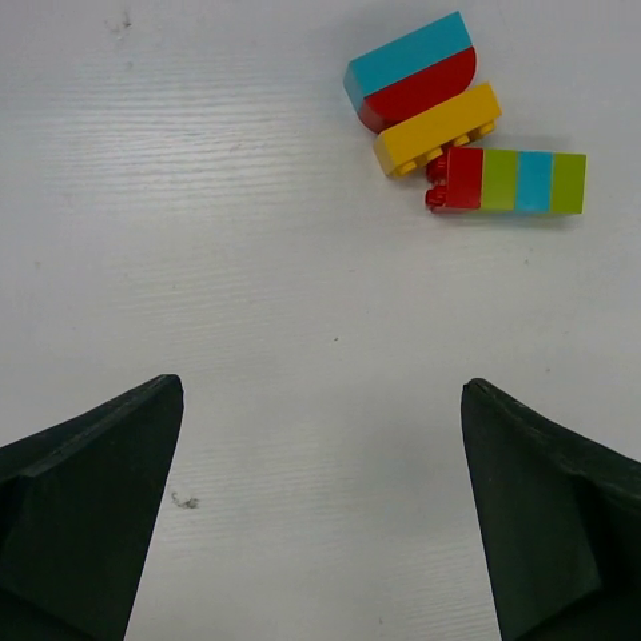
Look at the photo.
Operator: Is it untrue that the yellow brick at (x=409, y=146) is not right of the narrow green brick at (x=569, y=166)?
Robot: No
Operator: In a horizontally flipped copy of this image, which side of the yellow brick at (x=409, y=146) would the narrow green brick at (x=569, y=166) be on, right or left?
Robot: Left
